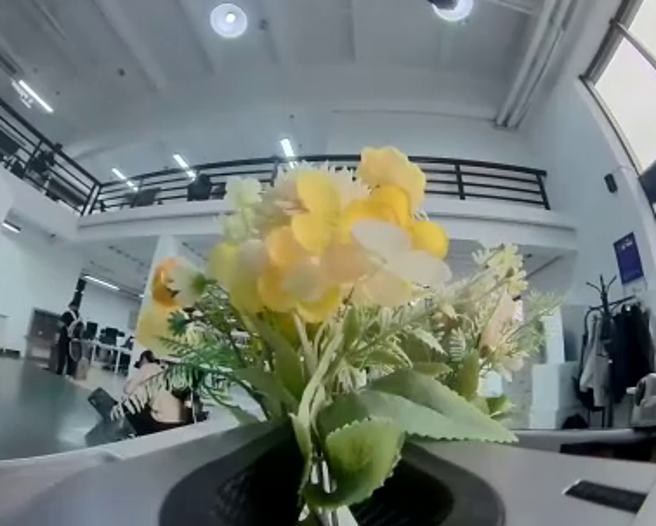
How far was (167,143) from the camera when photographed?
551.5cm

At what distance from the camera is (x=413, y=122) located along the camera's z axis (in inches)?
151.00

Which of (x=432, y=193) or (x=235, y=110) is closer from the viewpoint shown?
(x=432, y=193)

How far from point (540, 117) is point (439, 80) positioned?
70.10 inches

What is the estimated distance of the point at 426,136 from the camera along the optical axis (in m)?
3.709

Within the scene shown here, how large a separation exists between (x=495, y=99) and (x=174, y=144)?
6.728 m

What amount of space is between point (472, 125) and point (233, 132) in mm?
4852

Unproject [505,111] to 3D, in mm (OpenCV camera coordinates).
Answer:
(2636, -2302, 3265)

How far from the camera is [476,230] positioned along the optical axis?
2781 mm

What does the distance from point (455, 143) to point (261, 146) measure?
4.288 m

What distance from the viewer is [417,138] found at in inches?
146.57

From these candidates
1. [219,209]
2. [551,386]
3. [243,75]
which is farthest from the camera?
[243,75]

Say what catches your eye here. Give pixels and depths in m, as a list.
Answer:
- railed balcony (509, 176): 3.113 m

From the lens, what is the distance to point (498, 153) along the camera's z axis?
3376 mm

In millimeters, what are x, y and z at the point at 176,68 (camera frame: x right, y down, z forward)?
(-2966, -3975, 4213)

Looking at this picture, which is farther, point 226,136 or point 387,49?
point 226,136

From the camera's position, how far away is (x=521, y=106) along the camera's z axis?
3.101 m

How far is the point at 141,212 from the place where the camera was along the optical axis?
3.362 metres
